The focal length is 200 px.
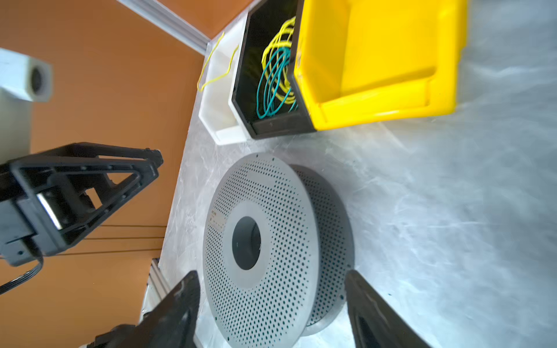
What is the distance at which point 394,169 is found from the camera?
0.189 meters

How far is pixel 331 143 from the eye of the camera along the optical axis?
0.245 meters

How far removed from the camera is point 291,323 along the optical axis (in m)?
0.161

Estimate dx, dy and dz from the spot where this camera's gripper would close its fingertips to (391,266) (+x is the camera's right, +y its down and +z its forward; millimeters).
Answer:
(109, 33, 81)

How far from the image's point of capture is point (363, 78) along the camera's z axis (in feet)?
0.745

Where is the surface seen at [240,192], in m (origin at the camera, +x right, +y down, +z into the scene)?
(-0.040, 0.029, 0.249)

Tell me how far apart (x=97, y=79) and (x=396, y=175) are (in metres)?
0.734

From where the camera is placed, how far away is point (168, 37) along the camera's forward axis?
648 mm

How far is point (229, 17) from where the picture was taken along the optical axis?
23.59 inches

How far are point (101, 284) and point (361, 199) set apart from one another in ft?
2.488

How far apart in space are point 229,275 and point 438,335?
7.68 inches

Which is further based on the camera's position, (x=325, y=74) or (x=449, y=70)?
(x=325, y=74)

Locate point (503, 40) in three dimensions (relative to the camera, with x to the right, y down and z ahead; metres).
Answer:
(0.181, -0.093, 0.152)

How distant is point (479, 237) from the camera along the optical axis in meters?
0.142

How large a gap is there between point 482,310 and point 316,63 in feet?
0.766

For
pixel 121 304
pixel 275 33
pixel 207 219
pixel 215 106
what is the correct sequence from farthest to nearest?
pixel 121 304 > pixel 215 106 > pixel 275 33 > pixel 207 219

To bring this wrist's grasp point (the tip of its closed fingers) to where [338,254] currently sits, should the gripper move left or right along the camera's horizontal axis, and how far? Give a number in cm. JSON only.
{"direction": "right", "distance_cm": 7.2}

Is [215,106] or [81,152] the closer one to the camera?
[81,152]

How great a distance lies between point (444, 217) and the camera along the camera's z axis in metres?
0.157

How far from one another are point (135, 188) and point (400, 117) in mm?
238

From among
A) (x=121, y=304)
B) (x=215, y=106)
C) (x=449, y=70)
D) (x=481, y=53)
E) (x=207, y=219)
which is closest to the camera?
(x=449, y=70)

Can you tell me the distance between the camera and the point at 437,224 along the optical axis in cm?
15.9

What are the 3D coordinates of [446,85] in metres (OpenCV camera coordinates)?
(0.122, -0.054, 0.137)

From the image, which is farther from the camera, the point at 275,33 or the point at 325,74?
the point at 275,33

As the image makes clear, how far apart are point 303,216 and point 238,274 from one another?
0.110m

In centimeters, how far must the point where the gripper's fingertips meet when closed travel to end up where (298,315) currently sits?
9.2

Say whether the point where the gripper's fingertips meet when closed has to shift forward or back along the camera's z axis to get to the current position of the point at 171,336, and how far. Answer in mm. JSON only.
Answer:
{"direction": "back", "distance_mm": 23}
